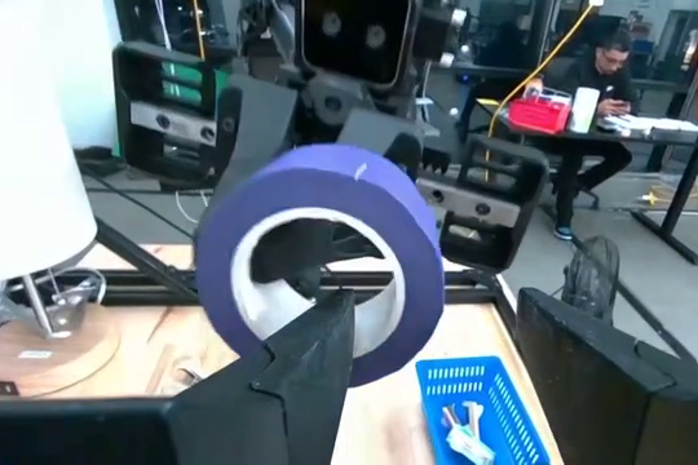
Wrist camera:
The red basket at (x=539, y=114) is at a depth of 2418 mm.
In reality, the red basket at (x=539, y=114) is 190 mm wide.
Along its longest axis, the red basket at (x=539, y=114) measures 334 mm.
Between the blue basket at (x=459, y=380) and the blue tape roll, the greater distance from the camera belongs to the blue basket.
